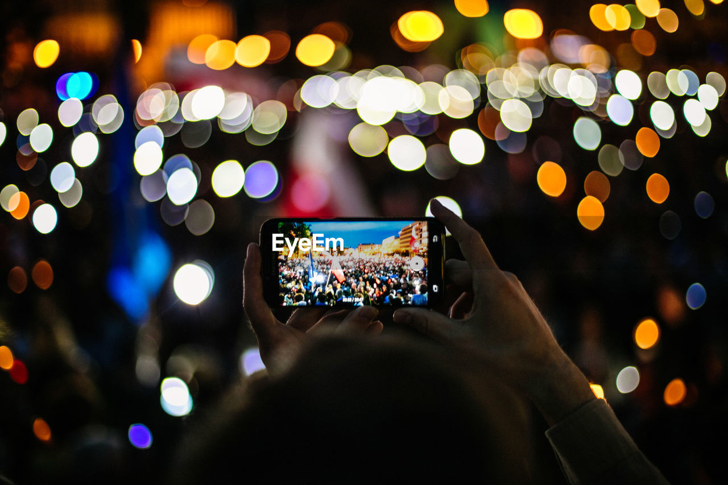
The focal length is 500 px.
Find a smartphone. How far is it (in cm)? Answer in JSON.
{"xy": [353, 262], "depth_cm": 39.6}
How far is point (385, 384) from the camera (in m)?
0.161
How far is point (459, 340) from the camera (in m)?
0.307
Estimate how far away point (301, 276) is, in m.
0.395
